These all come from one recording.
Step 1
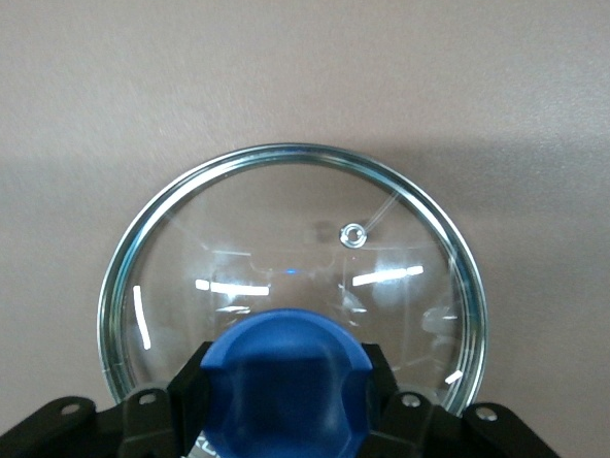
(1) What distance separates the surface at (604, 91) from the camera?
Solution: 16.4 centimeters
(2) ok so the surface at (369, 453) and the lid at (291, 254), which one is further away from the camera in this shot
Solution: the lid at (291, 254)
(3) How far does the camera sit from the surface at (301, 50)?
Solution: 16.6 centimeters
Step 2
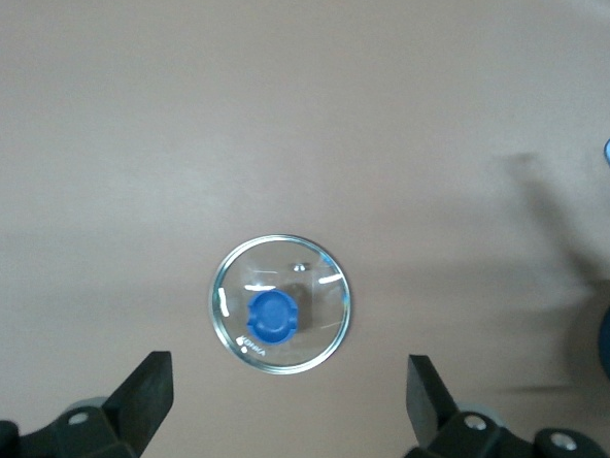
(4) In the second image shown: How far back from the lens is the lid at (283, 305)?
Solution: 44.1 centimeters
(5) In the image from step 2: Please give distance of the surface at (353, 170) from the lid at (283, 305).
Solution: 17.6 centimeters
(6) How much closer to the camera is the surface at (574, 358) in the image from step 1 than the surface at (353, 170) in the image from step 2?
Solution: 28.8 centimeters
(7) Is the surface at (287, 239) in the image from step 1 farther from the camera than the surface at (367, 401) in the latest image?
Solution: nope
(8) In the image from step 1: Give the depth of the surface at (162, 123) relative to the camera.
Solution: 17.3 centimeters
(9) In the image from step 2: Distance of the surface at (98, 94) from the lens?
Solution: 49.8 centimeters
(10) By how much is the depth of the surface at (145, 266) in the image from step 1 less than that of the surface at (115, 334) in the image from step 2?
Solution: 33.9 centimeters
